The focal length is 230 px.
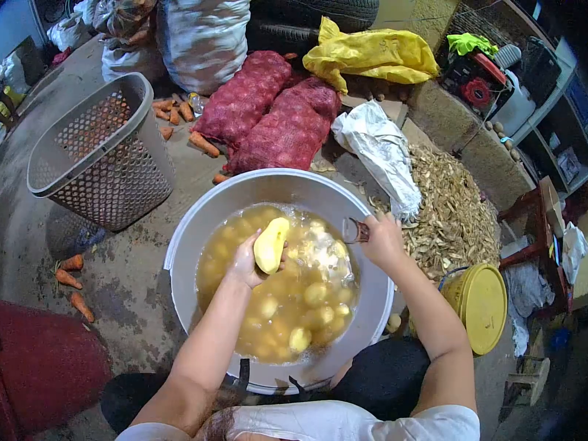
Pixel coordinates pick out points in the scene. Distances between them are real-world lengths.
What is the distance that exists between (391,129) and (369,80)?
333 mm

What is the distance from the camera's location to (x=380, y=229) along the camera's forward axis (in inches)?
15.81

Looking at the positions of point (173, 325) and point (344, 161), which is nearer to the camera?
point (173, 325)

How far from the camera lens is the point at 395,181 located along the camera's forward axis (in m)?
0.762

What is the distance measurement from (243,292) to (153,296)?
459mm

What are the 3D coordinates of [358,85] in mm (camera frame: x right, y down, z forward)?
(337, -665, 946)

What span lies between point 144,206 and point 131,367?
1.890 ft

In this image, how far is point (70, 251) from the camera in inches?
22.37

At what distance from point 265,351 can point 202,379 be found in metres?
0.319

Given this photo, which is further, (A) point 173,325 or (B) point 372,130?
(B) point 372,130

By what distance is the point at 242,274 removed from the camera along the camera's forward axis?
36.3 centimetres

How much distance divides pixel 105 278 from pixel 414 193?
3.822 ft

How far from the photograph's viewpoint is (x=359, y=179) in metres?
0.886

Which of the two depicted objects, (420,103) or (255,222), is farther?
(420,103)

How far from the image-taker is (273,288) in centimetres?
60.2

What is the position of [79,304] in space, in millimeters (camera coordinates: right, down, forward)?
(-749, 302, 480)

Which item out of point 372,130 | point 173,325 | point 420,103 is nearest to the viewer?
point 173,325

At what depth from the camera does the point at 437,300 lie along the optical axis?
30.8cm

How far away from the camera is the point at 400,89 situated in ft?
3.103

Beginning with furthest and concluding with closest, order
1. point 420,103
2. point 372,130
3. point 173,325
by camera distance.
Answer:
point 420,103
point 372,130
point 173,325

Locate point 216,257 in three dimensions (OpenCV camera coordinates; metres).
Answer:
(-0.221, 0.105, 0.612)

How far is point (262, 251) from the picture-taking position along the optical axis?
381mm

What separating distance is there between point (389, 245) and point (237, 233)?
43.9cm
